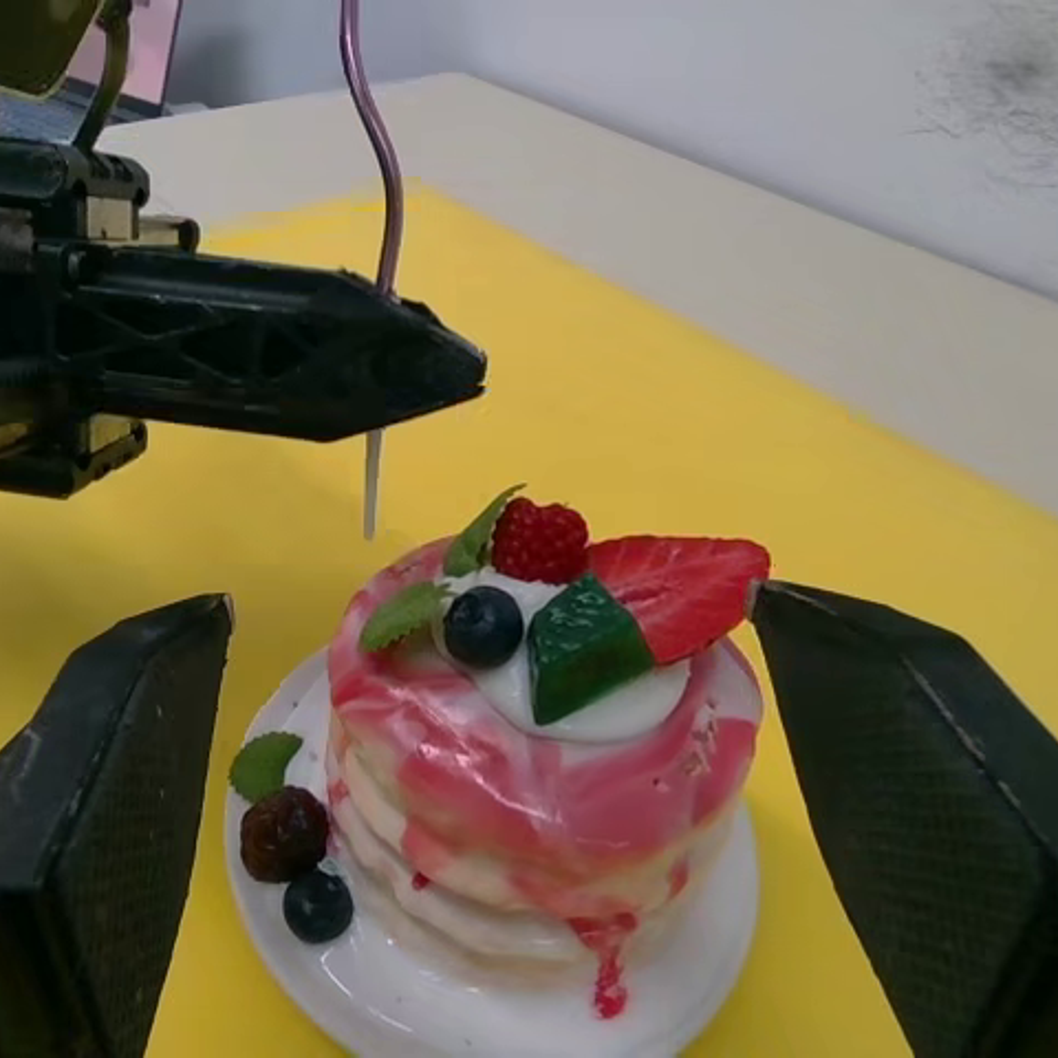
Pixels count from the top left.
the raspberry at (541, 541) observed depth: 16.1 centimetres
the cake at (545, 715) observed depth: 14.5 centimetres
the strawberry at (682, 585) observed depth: 15.4 centimetres
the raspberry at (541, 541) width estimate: 1.7 centimetres
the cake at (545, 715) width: 7.7 centimetres
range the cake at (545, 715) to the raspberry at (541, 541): 3.4 centimetres
